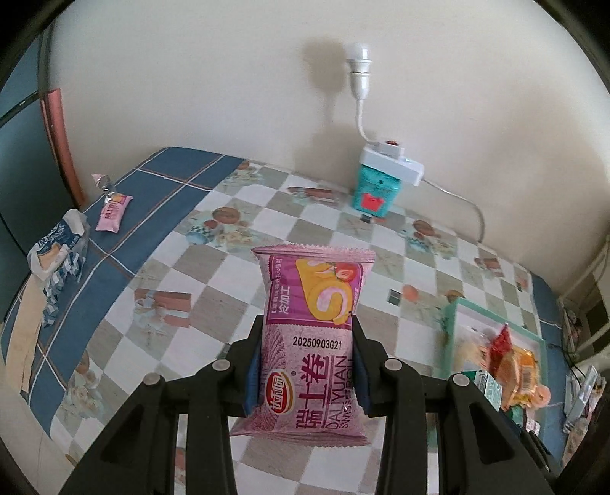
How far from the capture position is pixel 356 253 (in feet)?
0.374

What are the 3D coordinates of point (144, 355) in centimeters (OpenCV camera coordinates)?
(-19.4, 11.4, 22.1)

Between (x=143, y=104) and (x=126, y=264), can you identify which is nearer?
(x=126, y=264)

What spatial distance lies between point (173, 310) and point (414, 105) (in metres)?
0.508

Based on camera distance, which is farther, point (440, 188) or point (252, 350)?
point (440, 188)

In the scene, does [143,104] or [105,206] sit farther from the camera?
[143,104]

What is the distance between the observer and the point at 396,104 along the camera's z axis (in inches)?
13.00

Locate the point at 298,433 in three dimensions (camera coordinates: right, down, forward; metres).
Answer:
(-0.002, 0.069, 0.076)

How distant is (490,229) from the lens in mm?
429

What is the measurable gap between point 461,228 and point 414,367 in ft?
1.225

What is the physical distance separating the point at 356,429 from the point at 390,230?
0.398m

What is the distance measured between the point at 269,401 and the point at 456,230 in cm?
54.7

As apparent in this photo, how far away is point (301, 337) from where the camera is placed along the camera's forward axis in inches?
3.48

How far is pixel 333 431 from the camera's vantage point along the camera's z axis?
0.252 feet

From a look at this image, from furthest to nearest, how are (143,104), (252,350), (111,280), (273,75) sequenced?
(143,104), (273,75), (111,280), (252,350)

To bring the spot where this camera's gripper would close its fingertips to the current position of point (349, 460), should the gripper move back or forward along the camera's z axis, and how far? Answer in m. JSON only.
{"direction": "forward", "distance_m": 0.053}

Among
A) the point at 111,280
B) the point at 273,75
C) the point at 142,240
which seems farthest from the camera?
the point at 273,75

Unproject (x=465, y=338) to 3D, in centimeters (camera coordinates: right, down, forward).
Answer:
(22.1, 10.6, 25.3)

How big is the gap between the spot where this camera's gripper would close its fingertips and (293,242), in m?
0.247

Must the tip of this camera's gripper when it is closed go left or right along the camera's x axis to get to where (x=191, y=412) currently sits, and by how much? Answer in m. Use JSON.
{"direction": "left", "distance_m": 0.033}

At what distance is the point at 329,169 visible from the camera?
0.480 m

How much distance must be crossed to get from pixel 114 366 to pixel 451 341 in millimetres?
446

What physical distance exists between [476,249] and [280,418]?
1.793 feet

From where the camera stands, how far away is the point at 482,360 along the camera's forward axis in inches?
8.82

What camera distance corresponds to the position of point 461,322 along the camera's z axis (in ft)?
1.017

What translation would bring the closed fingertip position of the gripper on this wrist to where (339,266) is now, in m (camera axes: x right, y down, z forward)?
(0.016, -0.032, -0.025)

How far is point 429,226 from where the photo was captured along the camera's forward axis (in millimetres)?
456
